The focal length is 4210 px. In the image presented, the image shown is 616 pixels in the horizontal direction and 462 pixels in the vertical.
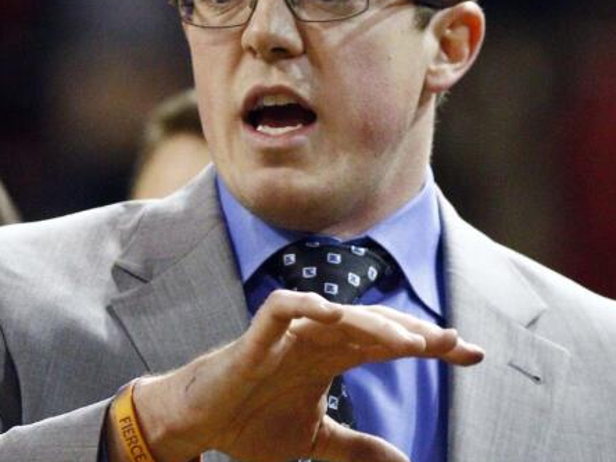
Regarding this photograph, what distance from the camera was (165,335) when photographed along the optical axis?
6.01 m

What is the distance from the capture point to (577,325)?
6.39 meters

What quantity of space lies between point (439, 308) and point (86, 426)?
120cm

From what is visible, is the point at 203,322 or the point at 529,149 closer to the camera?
the point at 203,322

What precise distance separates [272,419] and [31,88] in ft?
32.8

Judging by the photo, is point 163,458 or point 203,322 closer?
point 163,458

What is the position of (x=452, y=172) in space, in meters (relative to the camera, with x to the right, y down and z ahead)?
(0.48, -0.19, 13.99)

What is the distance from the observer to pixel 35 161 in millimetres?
14718

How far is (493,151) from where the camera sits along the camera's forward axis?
47.2 ft

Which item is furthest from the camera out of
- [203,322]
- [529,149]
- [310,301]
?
[529,149]

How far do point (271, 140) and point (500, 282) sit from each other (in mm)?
482

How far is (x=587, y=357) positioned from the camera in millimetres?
6313

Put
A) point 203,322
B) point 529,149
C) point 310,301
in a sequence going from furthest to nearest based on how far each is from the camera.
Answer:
1. point 529,149
2. point 203,322
3. point 310,301

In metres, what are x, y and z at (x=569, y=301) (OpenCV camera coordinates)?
(0.40, 0.11, 6.47)

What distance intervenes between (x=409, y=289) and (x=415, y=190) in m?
0.26

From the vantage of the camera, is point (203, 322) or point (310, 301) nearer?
point (310, 301)

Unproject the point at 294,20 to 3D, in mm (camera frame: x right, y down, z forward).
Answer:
(-19, -312, 6229)

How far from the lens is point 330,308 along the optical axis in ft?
15.2

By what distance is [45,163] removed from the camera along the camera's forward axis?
14.6 metres

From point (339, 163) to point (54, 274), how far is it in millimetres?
454

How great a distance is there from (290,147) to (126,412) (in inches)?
42.7

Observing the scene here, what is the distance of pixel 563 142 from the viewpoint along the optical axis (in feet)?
47.4

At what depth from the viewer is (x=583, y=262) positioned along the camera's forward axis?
14332 mm
